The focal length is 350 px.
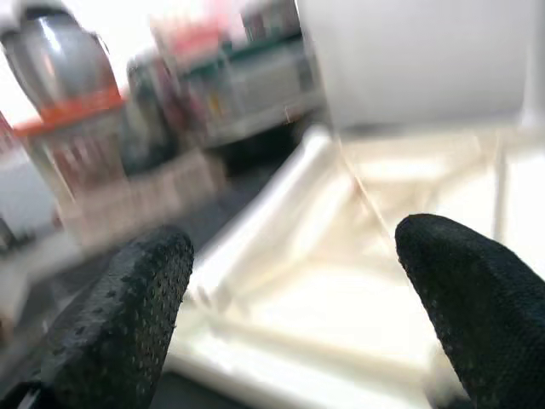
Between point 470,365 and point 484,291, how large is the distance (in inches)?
0.66

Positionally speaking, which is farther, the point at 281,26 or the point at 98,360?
the point at 281,26

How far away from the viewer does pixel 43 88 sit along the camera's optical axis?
1.040 meters

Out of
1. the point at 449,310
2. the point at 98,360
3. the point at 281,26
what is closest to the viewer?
the point at 98,360

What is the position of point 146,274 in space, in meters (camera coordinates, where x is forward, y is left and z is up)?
(0.072, 0.027, -0.015)

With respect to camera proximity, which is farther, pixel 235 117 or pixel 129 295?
pixel 235 117

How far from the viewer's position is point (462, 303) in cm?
7.4

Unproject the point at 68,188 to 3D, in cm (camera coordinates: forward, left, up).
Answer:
(103.2, 61.5, 4.0)

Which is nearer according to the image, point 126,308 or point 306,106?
point 126,308

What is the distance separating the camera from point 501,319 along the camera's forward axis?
0.207 ft

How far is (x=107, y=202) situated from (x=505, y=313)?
3.681ft

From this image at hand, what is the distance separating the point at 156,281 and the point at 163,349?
1.7 centimetres

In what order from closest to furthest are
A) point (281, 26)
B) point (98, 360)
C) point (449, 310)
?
1. point (98, 360)
2. point (449, 310)
3. point (281, 26)

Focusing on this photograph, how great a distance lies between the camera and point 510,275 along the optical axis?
6.5 centimetres

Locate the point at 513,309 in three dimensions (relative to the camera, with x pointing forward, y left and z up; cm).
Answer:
(6.1, -4.2, -1.9)

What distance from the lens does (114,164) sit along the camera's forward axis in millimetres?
1065

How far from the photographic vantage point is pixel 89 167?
1.039 meters

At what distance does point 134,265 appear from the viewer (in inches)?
2.91

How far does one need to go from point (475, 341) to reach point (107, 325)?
0.070m

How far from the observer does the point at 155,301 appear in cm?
7.2

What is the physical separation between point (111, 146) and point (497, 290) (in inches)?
45.09

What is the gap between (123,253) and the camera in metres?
0.079

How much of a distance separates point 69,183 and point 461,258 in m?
1.160
